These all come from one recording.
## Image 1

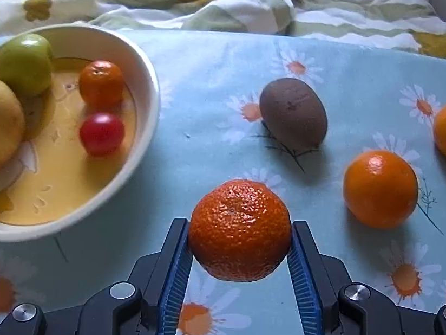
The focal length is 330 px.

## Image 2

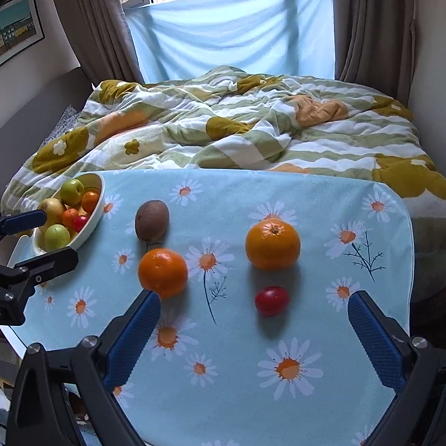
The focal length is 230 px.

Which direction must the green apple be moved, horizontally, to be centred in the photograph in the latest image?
Right

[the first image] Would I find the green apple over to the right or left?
Left

